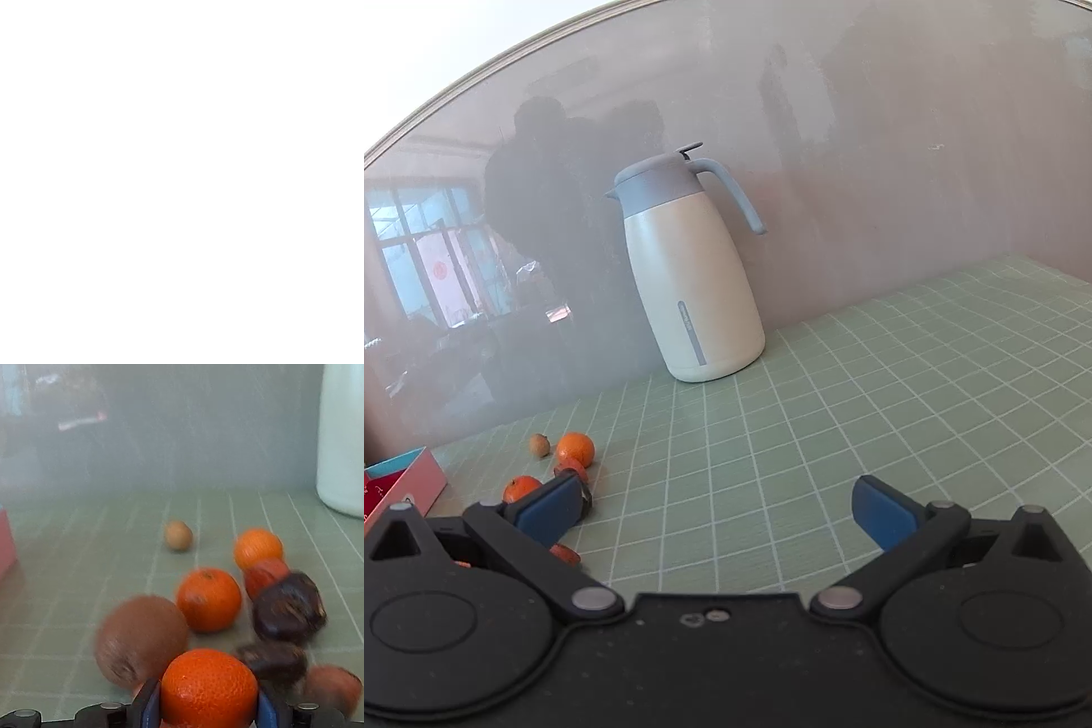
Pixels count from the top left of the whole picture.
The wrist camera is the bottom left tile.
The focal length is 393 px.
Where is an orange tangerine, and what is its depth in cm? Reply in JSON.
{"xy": [210, 697], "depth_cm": 11.8}
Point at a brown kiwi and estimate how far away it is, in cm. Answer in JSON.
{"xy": [140, 640], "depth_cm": 19.5}
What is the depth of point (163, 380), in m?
0.442
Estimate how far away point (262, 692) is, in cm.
12.4
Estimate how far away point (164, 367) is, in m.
0.432
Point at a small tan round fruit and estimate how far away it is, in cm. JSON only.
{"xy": [178, 535], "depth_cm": 34.6}
